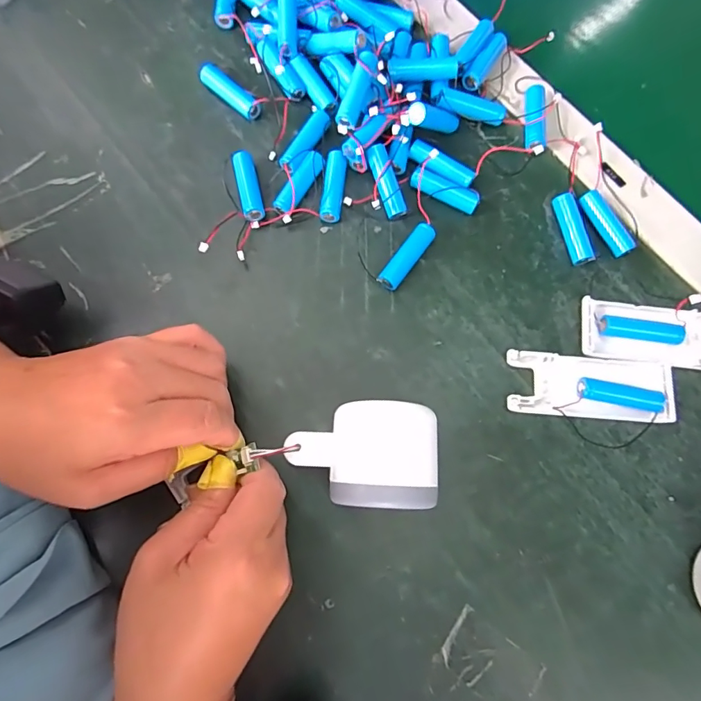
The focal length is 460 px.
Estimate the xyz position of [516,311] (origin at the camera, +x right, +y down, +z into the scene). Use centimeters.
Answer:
(11.4, -2.7, 31.5)

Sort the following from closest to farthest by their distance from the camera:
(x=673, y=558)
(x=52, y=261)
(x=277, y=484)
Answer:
(x=277, y=484) < (x=673, y=558) < (x=52, y=261)

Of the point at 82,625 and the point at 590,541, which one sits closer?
the point at 82,625

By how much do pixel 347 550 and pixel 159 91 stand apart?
0.353 m

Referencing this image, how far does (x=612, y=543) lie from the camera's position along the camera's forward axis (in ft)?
0.920

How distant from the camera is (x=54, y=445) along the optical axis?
0.197 m

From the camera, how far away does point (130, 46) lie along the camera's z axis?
35.1cm

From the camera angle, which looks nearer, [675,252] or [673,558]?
[673,558]

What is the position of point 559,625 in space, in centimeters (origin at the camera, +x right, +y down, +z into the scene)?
(12.2, 16.1, 26.8)

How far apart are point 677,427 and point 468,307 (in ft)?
0.508

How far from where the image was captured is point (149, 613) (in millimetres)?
202

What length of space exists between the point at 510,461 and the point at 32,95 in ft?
1.416

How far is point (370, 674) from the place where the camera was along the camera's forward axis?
257 mm

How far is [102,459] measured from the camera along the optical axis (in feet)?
0.662

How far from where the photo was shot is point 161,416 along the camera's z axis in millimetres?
212

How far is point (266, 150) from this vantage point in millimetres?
335

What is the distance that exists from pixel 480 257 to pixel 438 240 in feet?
0.104

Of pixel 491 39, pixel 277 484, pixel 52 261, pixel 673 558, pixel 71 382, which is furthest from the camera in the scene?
pixel 491 39

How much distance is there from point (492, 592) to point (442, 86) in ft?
1.135

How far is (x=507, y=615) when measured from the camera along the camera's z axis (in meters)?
0.268

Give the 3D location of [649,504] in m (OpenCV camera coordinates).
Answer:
(0.187, 0.096, 0.287)

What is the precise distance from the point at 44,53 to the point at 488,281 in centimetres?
37.9

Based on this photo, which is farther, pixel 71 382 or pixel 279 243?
pixel 279 243
